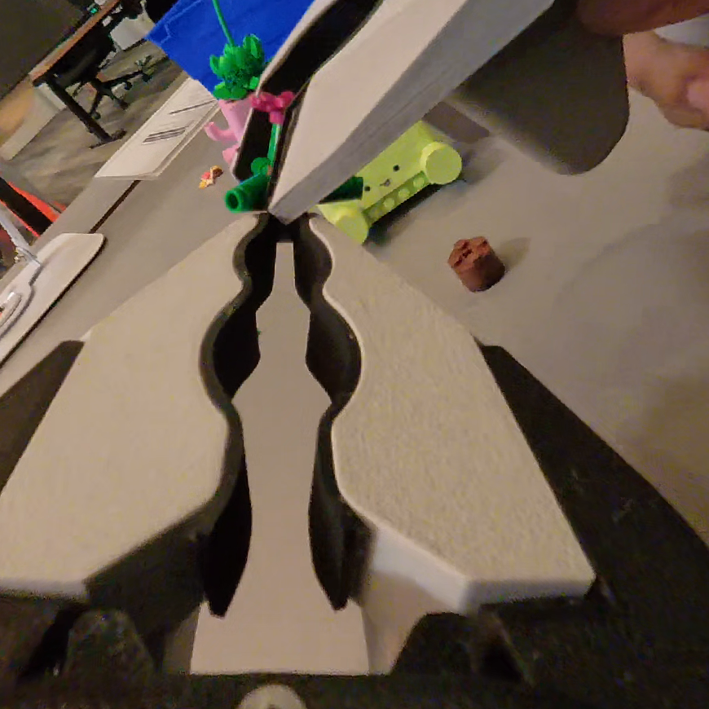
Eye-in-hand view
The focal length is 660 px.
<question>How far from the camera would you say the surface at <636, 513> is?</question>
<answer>7.7 cm</answer>
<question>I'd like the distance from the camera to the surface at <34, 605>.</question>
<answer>6.3 cm</answer>
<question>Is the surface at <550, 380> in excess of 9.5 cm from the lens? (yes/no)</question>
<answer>yes</answer>
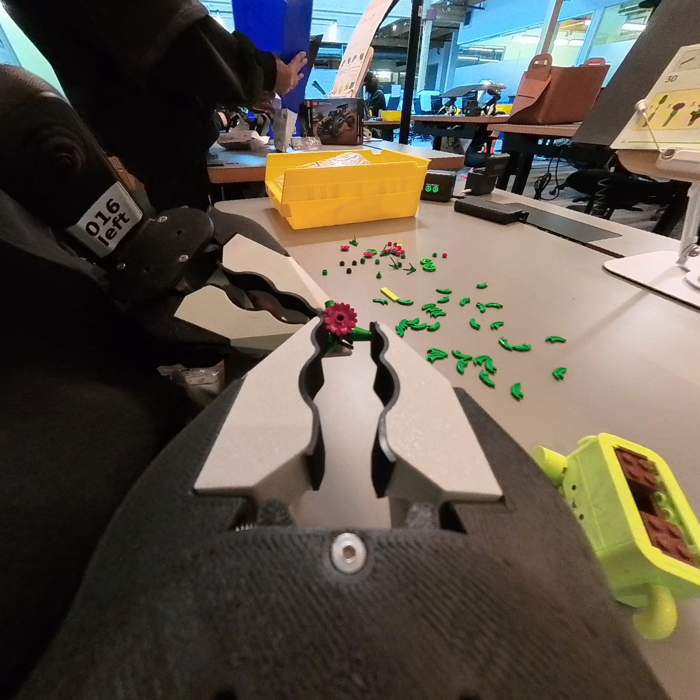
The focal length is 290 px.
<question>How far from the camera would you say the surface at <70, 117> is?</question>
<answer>12.7 cm</answer>
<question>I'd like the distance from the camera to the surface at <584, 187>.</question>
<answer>182.8 cm</answer>
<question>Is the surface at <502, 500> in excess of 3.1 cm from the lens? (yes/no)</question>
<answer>yes</answer>
